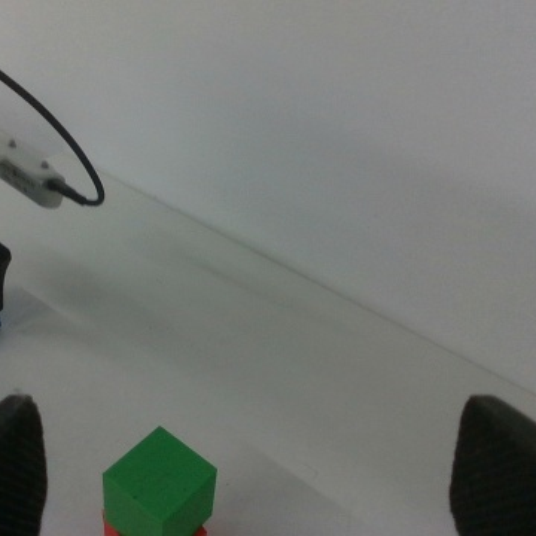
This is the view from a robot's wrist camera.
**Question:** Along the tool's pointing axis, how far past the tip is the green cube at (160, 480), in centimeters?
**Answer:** 23 cm forward.

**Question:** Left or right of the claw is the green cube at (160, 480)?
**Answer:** Easy: left.

